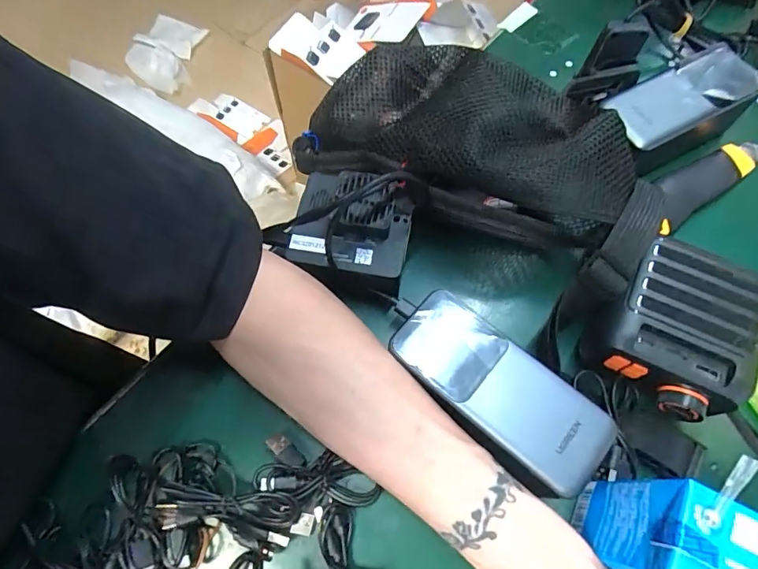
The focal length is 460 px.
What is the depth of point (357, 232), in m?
0.298
